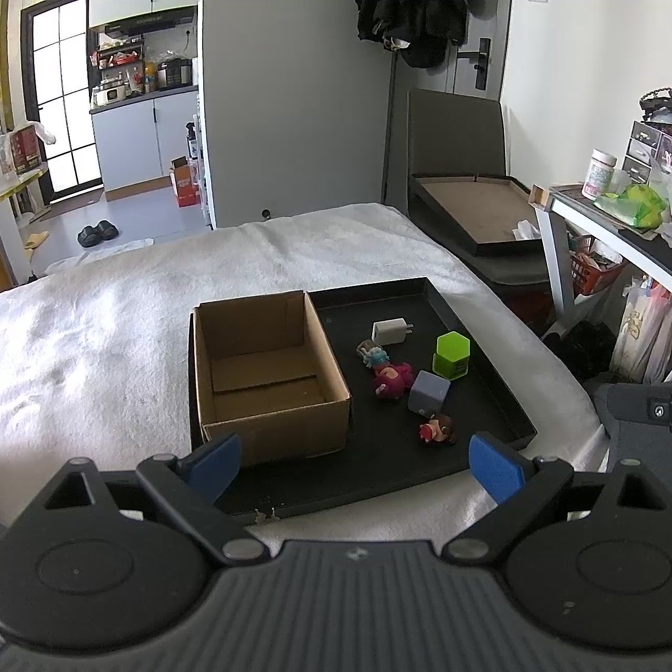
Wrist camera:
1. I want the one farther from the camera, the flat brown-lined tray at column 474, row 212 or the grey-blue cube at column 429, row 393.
The flat brown-lined tray
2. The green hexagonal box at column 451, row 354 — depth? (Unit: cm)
49.4 cm
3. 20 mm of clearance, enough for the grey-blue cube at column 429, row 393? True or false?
False
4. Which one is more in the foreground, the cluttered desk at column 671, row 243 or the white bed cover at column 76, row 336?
The cluttered desk
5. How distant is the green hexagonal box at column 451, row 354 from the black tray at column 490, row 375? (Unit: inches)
2.7 in
